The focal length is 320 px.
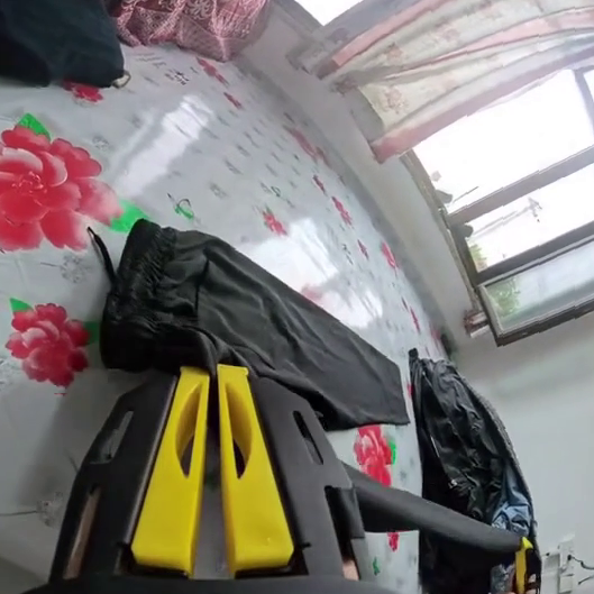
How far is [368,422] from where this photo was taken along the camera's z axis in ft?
2.07

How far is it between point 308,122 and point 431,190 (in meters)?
0.88

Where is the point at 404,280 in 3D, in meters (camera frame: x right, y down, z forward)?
(0.624, -0.112, 1.834)

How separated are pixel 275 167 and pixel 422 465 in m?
0.99

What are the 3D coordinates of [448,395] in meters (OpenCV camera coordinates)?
(0.569, 0.327, 1.077)

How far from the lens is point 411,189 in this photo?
182.8cm

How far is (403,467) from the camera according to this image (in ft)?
2.41

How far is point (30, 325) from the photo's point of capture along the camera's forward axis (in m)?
0.20

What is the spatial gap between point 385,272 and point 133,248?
1.29 meters

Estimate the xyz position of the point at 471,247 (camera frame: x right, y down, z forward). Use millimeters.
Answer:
(1321, -414, 2280)

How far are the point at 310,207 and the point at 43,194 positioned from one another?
0.80m

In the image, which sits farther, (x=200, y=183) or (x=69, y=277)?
(x=200, y=183)

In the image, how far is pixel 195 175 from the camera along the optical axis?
0.53m

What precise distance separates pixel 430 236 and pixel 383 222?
13.49 inches

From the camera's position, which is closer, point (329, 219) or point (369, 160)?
point (329, 219)

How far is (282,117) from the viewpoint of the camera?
4.412ft

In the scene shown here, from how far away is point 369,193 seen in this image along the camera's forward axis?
1873mm

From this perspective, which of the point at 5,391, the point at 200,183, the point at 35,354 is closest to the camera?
the point at 5,391

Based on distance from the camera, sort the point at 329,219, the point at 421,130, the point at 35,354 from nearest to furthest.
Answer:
1. the point at 35,354
2. the point at 329,219
3. the point at 421,130

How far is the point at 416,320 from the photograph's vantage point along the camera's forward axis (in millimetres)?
1647

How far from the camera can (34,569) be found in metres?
0.11

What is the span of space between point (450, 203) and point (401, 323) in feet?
4.38

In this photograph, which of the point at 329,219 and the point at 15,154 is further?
the point at 329,219
